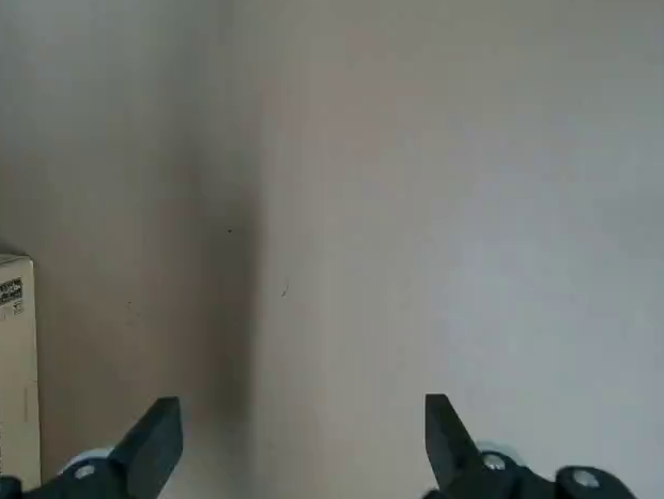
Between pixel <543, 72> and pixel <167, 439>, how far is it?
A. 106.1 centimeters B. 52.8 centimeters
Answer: B. 52.8 centimeters
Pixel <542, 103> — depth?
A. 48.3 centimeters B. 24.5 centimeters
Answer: A. 48.3 centimeters
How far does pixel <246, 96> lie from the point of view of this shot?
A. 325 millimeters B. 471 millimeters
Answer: B. 471 millimeters
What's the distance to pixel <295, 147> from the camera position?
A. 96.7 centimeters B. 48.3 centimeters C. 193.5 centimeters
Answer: B. 48.3 centimeters
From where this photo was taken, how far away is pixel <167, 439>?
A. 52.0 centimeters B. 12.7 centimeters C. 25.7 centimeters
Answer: B. 12.7 centimeters
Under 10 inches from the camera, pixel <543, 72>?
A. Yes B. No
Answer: B. No
